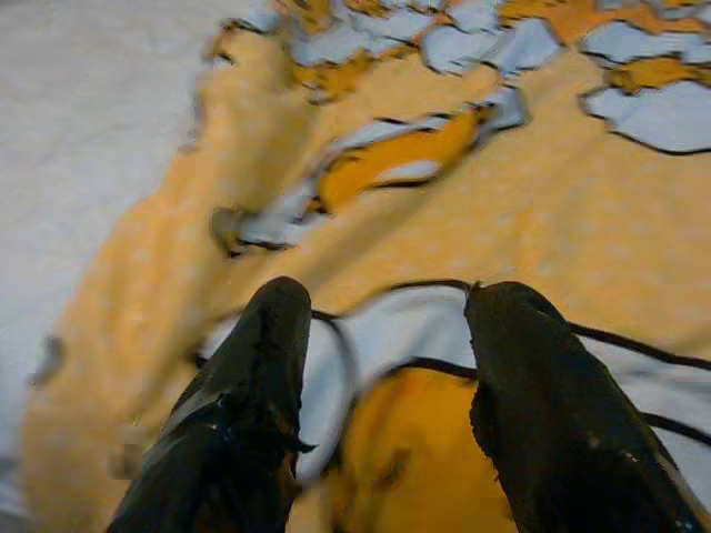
Query: Depth order question: does the spot at (401,205) come after the spot at (674,388) going away from the camera?
Result: yes
Query: Which is further off, the spot at (302,101) or the spot at (441,47)?
Result: spot at (441,47)
Query: Distance, the spot at (674,388) to the spot at (401,205)? [centimeters] Digits only.
Result: 18.1
